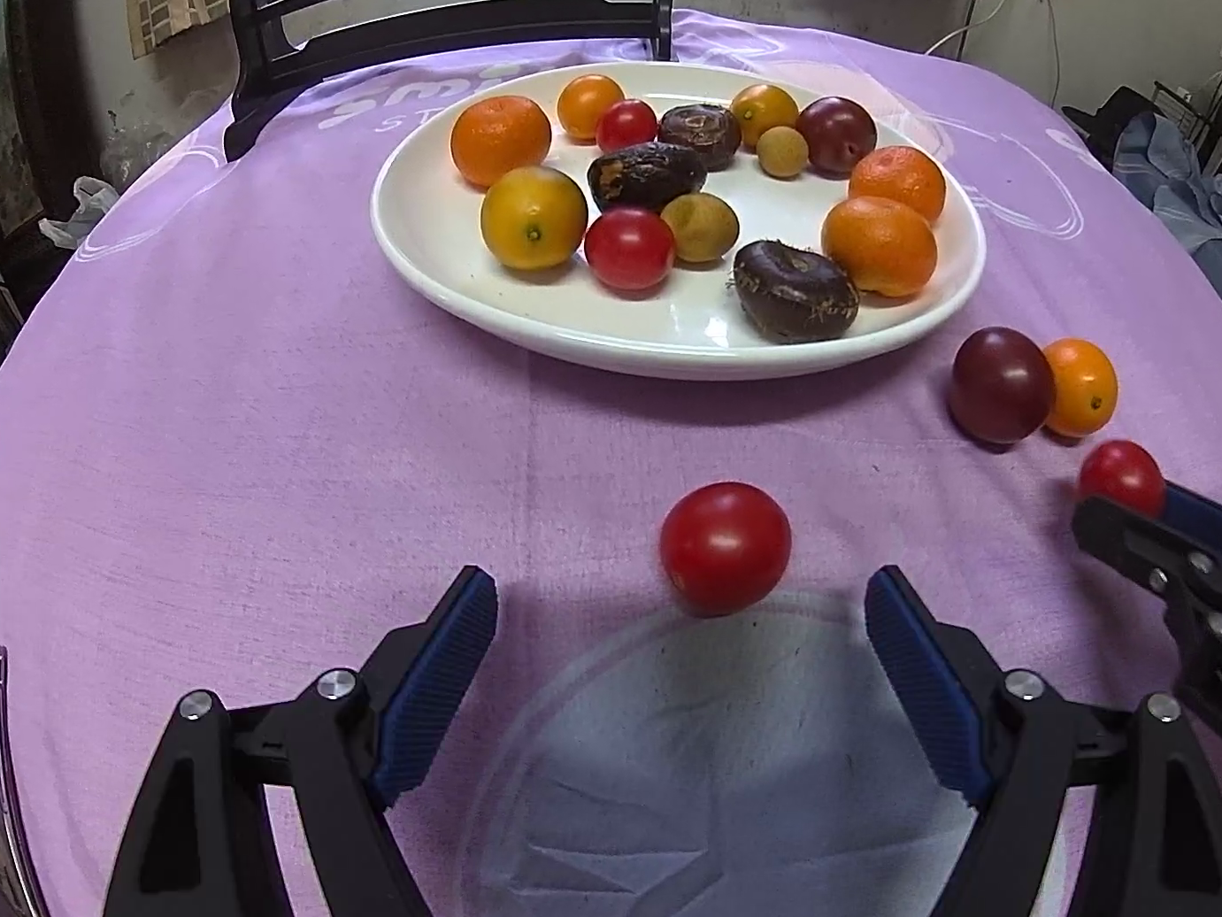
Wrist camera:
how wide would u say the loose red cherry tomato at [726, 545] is 3 centimeters
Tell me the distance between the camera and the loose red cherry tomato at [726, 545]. 12 centimeters
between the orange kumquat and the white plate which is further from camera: the orange kumquat
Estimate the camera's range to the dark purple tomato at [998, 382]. 15 centimeters
